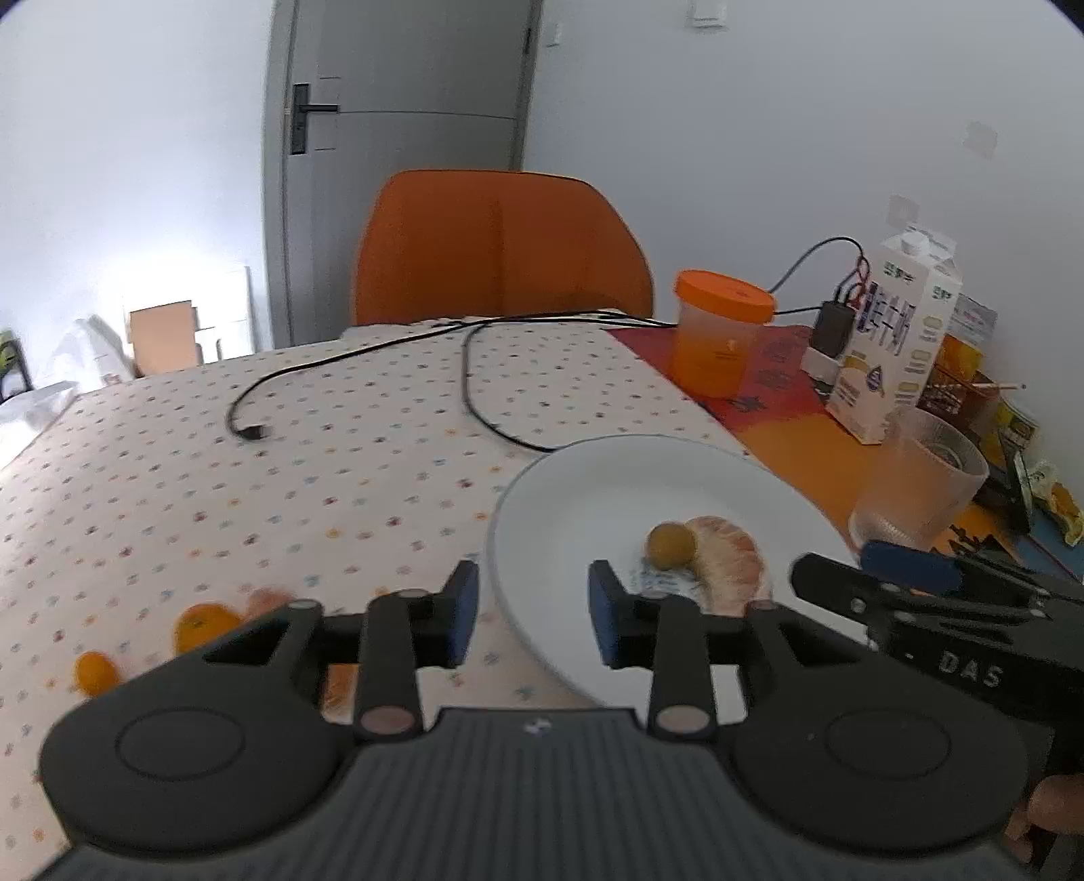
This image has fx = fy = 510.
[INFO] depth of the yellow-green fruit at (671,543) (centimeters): 26.3
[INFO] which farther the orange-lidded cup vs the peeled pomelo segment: orange-lidded cup
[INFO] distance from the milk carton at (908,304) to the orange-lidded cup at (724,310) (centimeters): 18.9
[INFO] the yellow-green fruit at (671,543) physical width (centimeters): 2.7
